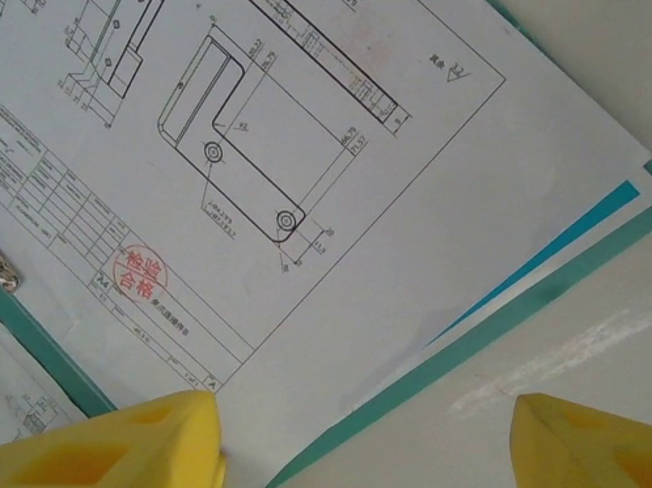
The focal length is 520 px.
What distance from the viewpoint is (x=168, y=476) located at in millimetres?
75

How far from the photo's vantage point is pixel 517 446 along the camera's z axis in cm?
9.1

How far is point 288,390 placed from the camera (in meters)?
0.209

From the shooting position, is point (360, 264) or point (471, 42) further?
point (360, 264)

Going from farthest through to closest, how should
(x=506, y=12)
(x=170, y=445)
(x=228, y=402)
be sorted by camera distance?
(x=228, y=402) > (x=506, y=12) > (x=170, y=445)

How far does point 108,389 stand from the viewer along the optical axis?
262 mm

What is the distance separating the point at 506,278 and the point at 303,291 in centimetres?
7.2

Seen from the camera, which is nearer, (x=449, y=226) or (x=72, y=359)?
(x=449, y=226)

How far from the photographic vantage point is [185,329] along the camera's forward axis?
0.730ft

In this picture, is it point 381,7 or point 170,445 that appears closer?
point 170,445

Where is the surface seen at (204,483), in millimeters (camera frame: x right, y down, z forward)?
(-21, 41, 90)

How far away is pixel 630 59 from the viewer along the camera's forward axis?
122 millimetres

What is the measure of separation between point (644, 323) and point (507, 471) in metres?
0.075

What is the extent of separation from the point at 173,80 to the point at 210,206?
0.150 ft

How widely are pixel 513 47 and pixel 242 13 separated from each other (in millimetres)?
84

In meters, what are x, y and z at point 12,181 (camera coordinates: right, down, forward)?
(-0.141, -0.028, 0.238)

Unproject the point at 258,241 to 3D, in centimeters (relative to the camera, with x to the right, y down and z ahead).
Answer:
(-2.4, -0.1, 18.9)

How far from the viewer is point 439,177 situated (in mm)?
153

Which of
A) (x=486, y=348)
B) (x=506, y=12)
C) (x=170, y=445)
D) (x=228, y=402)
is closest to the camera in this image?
(x=170, y=445)

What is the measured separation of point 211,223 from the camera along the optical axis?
19.6 cm

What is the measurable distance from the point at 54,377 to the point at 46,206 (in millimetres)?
99

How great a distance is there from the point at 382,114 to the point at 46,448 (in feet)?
0.389

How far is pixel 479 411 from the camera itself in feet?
0.579
